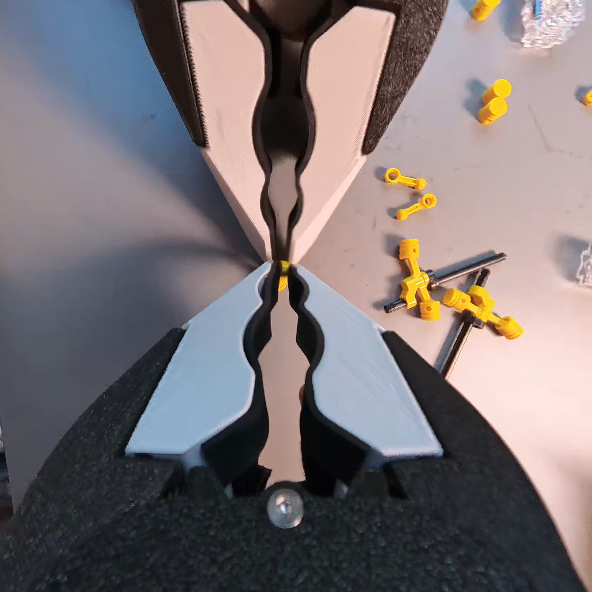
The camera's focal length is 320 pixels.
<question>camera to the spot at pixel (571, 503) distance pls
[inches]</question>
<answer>Looks like 7.5in.</answer>
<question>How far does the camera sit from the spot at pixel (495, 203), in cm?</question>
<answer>The spot at pixel (495, 203) sits about 18.7cm away.</answer>
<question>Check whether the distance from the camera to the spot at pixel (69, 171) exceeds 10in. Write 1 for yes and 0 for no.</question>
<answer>0</answer>
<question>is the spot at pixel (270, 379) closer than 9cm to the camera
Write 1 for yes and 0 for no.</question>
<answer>0</answer>
